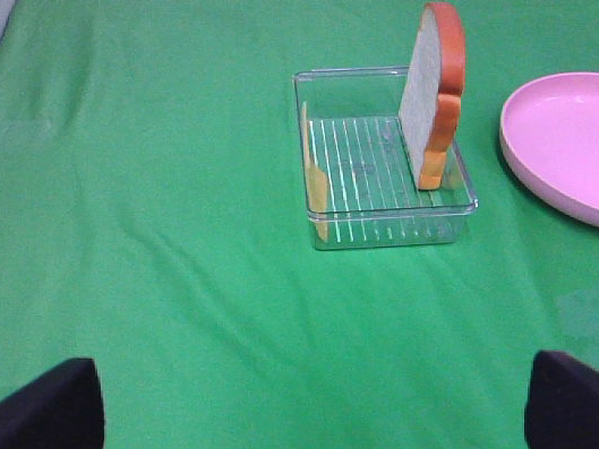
The side-to-side move that centers the gripper on the round pink plate at (x=593, y=203) is 249 mm right.
The forward distance from the fingertips along the gripper's pointing direction to the round pink plate at (x=593, y=203) is 367 mm.
